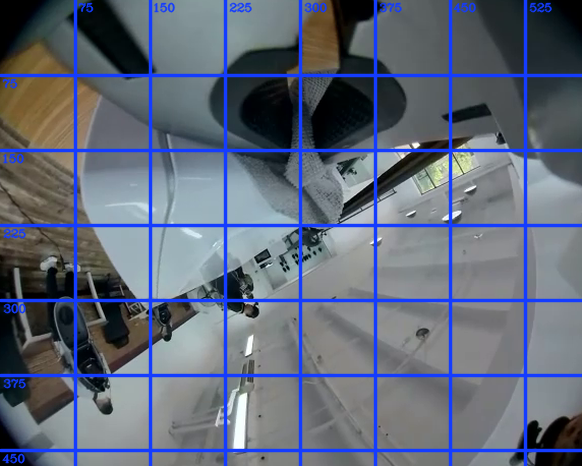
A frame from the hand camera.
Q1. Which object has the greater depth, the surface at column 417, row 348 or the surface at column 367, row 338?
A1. The surface at column 367, row 338.

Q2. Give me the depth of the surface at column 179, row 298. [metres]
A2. 3.94 m.

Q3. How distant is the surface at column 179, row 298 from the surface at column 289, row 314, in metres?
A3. 4.01 m.

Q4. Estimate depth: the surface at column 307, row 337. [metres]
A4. 4.04 m.

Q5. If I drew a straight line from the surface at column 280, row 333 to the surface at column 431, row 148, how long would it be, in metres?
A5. 6.20 m.

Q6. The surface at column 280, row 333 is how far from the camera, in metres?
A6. 5.03 m.

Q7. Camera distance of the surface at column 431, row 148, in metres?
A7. 0.37 m.

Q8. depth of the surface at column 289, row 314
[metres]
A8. 5.70 m.

